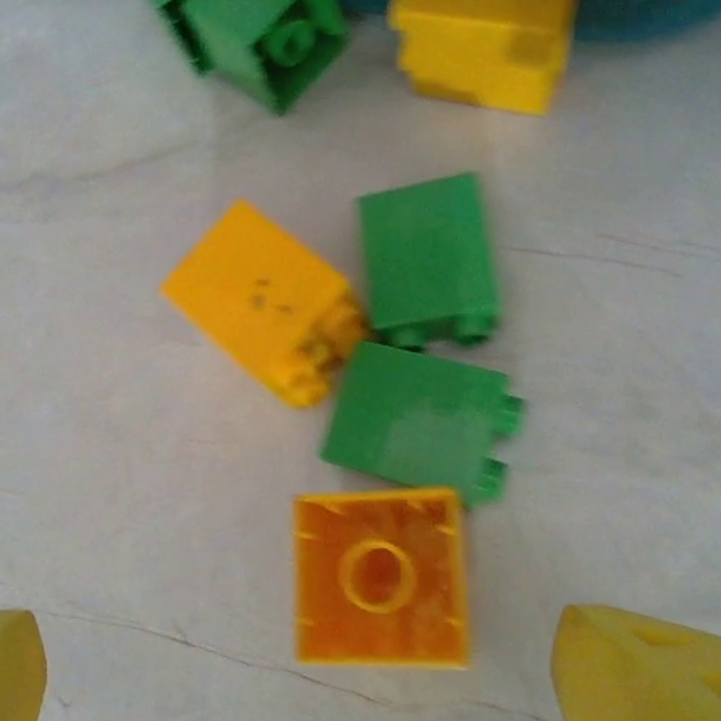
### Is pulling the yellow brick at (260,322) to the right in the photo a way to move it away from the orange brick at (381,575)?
no

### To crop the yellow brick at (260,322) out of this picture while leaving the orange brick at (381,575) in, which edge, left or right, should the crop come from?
left

